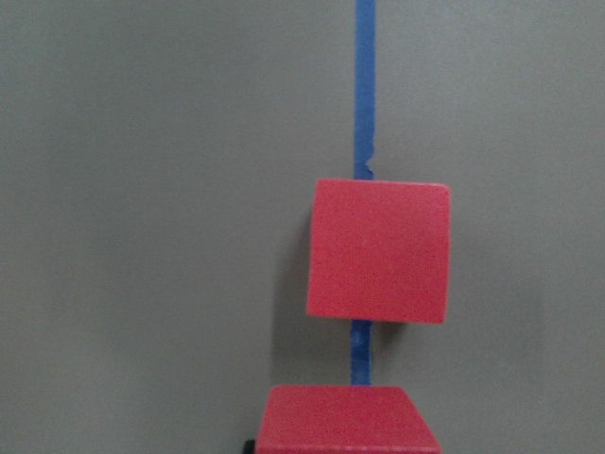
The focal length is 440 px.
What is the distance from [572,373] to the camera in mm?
200

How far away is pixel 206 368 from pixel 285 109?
0.131 metres

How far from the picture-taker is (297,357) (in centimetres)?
20.6

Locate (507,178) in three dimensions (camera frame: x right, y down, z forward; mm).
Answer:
(97, -22, 206)

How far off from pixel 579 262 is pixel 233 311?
164 millimetres

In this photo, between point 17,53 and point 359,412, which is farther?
point 17,53

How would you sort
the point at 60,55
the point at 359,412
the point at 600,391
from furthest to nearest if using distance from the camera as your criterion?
the point at 60,55 > the point at 600,391 > the point at 359,412

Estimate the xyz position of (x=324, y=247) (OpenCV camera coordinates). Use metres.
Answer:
(0.008, 0.008, 0.158)

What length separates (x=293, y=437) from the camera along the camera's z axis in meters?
0.131

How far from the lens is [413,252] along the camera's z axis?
15.6 centimetres

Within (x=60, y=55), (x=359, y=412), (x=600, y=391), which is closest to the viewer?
(x=359, y=412)

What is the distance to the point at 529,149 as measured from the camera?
0.676ft

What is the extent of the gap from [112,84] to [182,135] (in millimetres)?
45

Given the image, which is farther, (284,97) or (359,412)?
(284,97)

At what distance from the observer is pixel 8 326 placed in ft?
0.703

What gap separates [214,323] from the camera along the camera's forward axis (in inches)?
8.23

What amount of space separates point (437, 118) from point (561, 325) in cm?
11.3

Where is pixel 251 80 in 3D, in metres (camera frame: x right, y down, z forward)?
(-0.025, -0.071, 0.215)

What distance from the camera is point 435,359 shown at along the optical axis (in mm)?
203

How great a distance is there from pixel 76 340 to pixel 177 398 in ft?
0.187

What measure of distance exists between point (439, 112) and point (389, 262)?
92mm

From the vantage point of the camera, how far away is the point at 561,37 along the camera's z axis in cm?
20.8
